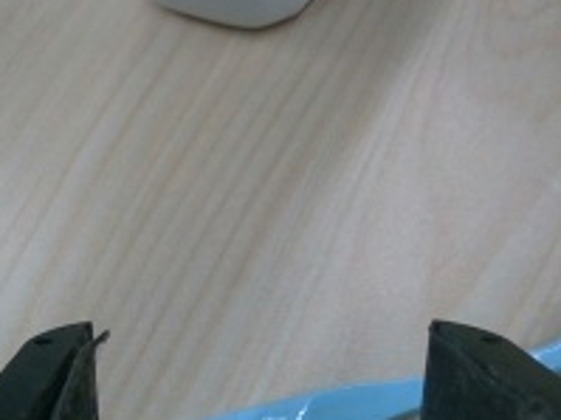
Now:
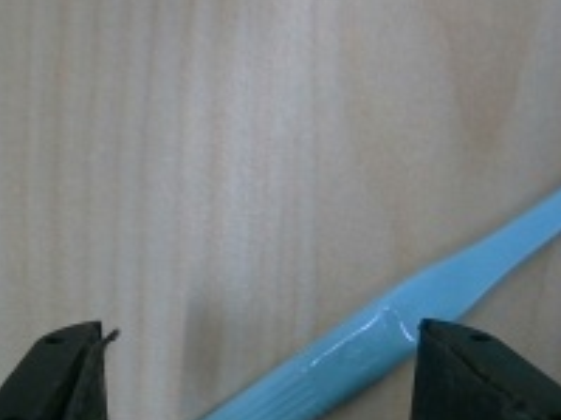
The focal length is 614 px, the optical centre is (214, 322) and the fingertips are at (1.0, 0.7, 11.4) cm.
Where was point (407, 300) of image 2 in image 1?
[330, 401]
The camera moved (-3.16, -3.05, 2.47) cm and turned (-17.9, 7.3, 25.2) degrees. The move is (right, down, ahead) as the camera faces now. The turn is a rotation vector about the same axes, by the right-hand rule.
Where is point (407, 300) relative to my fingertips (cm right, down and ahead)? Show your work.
Match in image 1: (330, 401)
Lens distortion: small
With the camera's turn undone = (330, 401) rotated by (17.9, -7.3, -25.2) degrees = (234, 173)
Disparity in x = 234 − 407 = -173 px
Pixels from centre = 234 − 214 = 20 px
Depth = (focal length × move right − pixels from centre × move ahead) ÷ disparity = (614 × (-3.16) − 20 × 2.47) ÷ (-173) = (-1940.24 − 49.4) ÷ (-173) = -1989.64 ÷ (-173) = 11.5 cm
Right of the camera = (x − centre x) × depth ÷ focal length = (407 − 214) × 11.5 ÷ 614 = 3.6 cm
Down from the camera = (y − centre y) × depth ÷ focal length = (300 − 322) × 11.5 ÷ 614 = -0.4 cm
From the fingertips = (right, down, depth) − fingertips = (3.6, -0.4, 11.5) − (1.0, 0.7, 11.4) = (2.6, -1.1, 0.1) cm
Between the fingers? maybe
